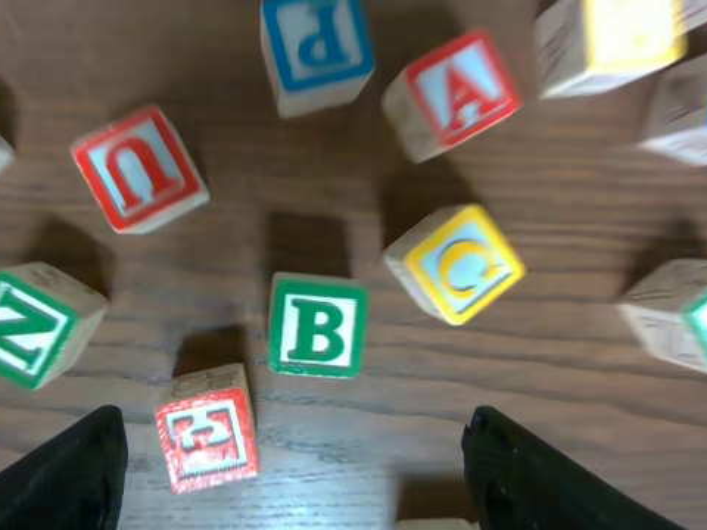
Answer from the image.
Which side of the red-lettered cube @ (205, 411), right or left from the camera's view, can a gripper come in from sideways with no risk of bumping the small green-lettered wooden cube @ (320, 302)?
Options: right | left

left

Which way would a fan aimed from the red-lettered cube @ (205, 411) at the small green-lettered wooden cube @ (320, 302) push the air, left or right as seen by the camera?
Options: left | right

right

If the photo is cropped starting at the lower edge, would the small green-lettered wooden cube @ (320, 302) be removed before the red-lettered cube @ (205, 411)?
Options: yes | no

no

